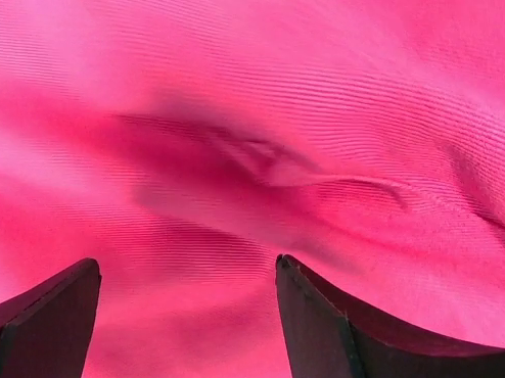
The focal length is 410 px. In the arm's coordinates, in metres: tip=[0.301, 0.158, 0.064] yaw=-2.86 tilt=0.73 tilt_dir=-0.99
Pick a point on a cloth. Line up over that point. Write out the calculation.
Cloth: at (281, 170)
Where the gripper would land: (211, 241)
Gap right in the picture ~ 0.031 m
Gap up in the picture ~ 0.033 m
Picture right, in the arm's axes = (cos(yaw), sin(yaw)) = (cos(-2.86), sin(-2.86)) = (-0.961, -0.278)
Picture up, in the arm's axes = (-sin(yaw), cos(yaw)) = (0.278, -0.961)
Move = gap right * picture right + gap up * picture up = 0.031 * (-0.961, -0.278) + 0.033 * (0.278, -0.961) = (-0.021, -0.040) m
New position = tip + move = (0.301, 0.158) + (-0.021, -0.040) = (0.280, 0.118) m
Distance to move = sqrt((-0.021)**2 + (-0.040)**2) = 0.045 m
Lined up already (within 0.02 m)? 0.045 >= 0.02, so no
